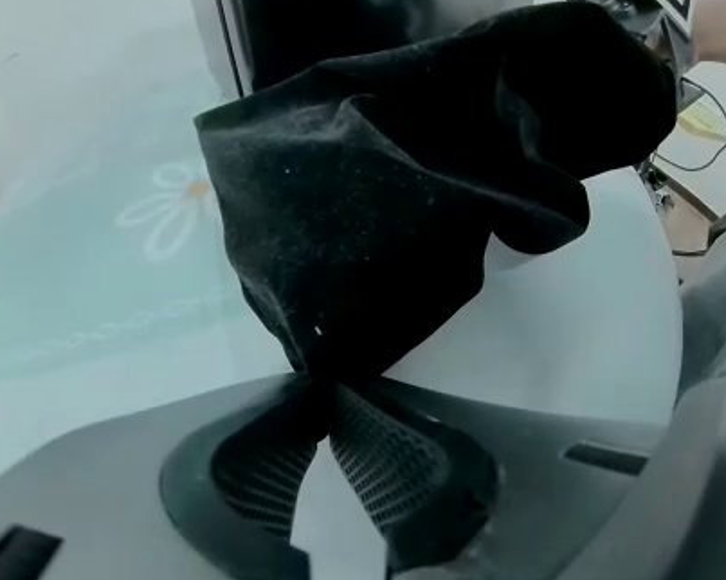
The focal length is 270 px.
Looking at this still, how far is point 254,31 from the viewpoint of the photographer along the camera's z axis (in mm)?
133

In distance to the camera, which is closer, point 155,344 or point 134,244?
point 155,344

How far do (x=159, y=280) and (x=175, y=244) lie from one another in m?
0.034

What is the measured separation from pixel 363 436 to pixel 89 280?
0.769ft

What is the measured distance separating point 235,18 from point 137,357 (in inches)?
9.82

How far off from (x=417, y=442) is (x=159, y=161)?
35.8 cm

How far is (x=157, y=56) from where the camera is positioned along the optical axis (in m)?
0.383

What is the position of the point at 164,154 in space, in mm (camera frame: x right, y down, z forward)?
(-241, -159, 249)

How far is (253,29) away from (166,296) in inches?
8.21

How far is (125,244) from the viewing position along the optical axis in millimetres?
179

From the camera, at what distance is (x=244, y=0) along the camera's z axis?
11.1 cm

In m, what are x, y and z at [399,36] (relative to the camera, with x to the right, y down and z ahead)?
(0.040, -0.217, 0.175)

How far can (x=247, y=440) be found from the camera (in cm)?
7.0

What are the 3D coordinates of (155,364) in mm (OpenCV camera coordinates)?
(-121, 50, 137)

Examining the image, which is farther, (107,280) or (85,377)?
(107,280)

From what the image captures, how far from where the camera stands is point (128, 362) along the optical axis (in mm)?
134

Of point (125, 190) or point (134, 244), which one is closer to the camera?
point (134, 244)

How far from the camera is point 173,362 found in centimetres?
13.9

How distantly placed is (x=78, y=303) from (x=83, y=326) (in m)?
0.027

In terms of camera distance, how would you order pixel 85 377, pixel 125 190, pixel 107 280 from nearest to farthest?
pixel 85 377 < pixel 107 280 < pixel 125 190

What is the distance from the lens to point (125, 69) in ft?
1.163

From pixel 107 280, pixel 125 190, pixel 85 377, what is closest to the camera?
pixel 85 377

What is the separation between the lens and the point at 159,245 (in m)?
0.180
